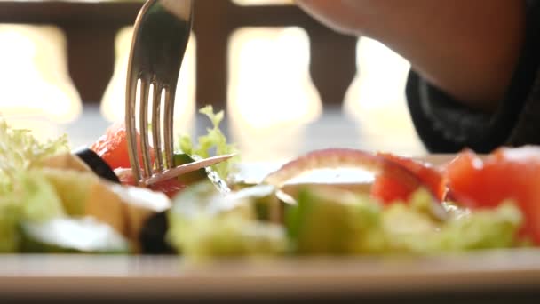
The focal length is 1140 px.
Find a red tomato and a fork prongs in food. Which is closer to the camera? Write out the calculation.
Red tomato: pixel (400, 190), depth ≈ 40.5 cm
Fork prongs in food: pixel (132, 125), depth ≈ 48.7 cm
Depths: 40.5 < 48.7
Closer to the camera: red tomato
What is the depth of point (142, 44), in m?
0.48
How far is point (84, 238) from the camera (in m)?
0.31
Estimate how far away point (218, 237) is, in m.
0.28
